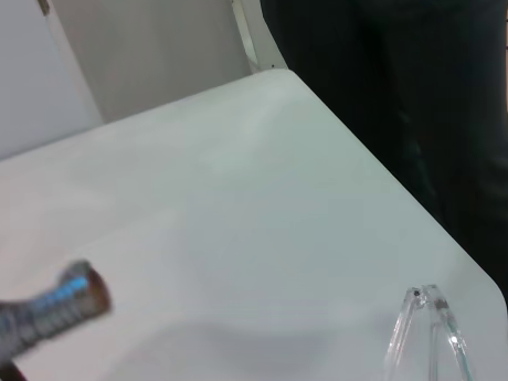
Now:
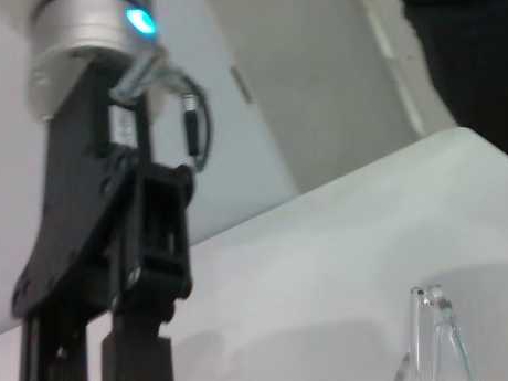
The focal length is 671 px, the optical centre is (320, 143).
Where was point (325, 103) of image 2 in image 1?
[153, 16]
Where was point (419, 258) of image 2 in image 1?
[225, 216]
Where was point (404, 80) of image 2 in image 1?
[241, 2]
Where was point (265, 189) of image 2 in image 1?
[60, 116]
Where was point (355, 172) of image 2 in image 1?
[169, 107]
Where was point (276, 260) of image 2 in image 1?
[63, 202]
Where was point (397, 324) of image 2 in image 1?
[191, 291]
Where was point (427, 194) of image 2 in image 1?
[245, 142]
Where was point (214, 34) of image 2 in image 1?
out of view
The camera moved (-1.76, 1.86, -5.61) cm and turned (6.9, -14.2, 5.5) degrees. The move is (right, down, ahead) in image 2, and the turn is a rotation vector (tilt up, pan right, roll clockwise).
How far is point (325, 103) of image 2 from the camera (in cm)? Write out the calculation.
Same point in image 1: (153, 16)
Lens distortion: small
Without the rotation = (153, 16) rotated by (-6.9, 14.2, -5.5) degrees = (317, 109)
Disparity in x = 317 - 325 = -8 px, too small to triangulate
Estimated depth ~ 171.2 cm
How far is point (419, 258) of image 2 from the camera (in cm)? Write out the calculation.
Same point in image 1: (225, 216)
Lens distortion: small
Without the rotation = (225, 216) rotated by (-6.9, 14.2, -5.5) degrees = (403, 300)
Disparity in y = 300 - 258 = 42 px
Pixels from centre = 300 - 143 = 157 px
Depth = (focal length * move down - pixels from centre * move ahead) / disparity = (671 * 1.86 - 157 * (-5.61)) / 42 = (1248.06 - (-880.77)) / 42 = 2128.83 / 42 = 50.7 cm
